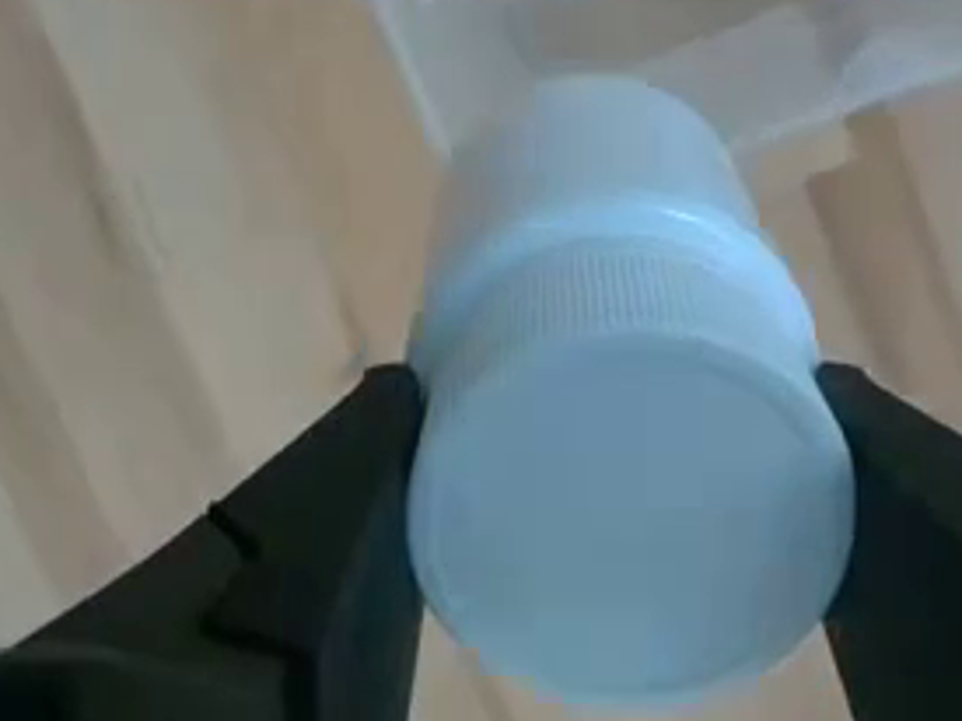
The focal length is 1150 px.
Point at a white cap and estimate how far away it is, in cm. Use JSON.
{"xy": [631, 470], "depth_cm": 8.9}
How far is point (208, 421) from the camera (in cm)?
30.2
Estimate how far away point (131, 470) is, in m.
0.307
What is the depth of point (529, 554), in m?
0.090
